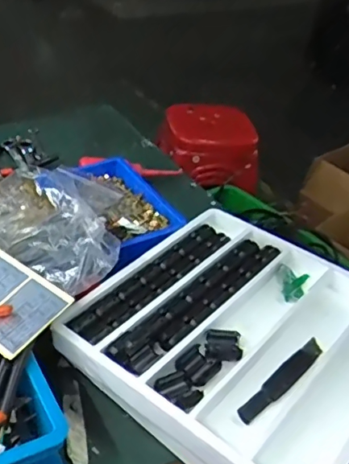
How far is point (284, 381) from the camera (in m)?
0.491
